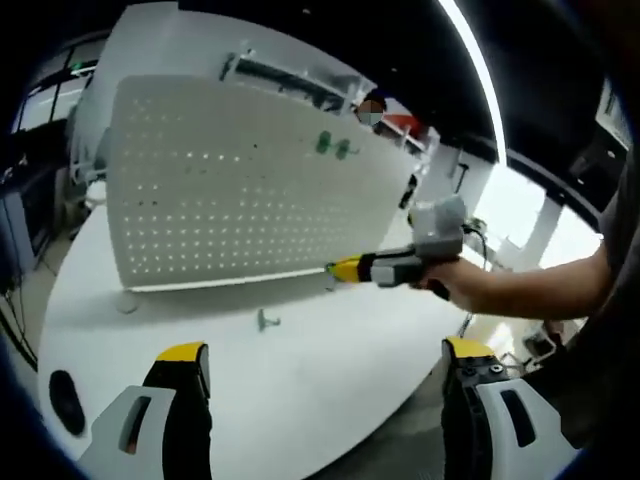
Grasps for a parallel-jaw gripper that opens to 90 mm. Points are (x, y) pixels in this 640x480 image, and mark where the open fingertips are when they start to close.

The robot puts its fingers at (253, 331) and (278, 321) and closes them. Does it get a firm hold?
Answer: No

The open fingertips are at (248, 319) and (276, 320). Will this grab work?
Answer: Yes

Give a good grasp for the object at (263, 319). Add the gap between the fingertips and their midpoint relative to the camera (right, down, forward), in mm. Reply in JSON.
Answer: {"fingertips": [[252, 308], [272, 331]], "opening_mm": 64, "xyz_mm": [-112, 137, 363]}

